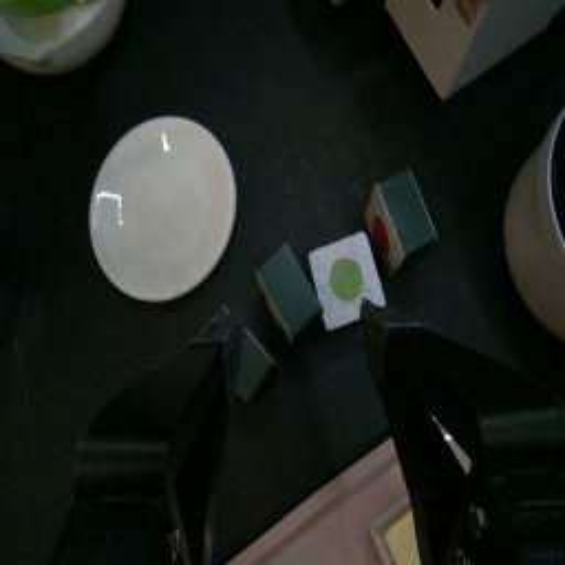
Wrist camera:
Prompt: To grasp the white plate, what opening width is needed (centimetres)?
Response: 9.6

